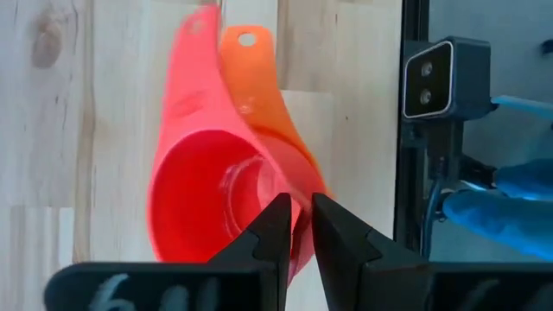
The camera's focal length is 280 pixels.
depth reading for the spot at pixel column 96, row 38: 0.19 meters
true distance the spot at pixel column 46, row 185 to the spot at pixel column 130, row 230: 0.06 meters
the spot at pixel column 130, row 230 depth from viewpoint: 0.19 meters
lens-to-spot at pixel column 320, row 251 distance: 0.09 meters
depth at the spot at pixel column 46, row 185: 0.19 meters
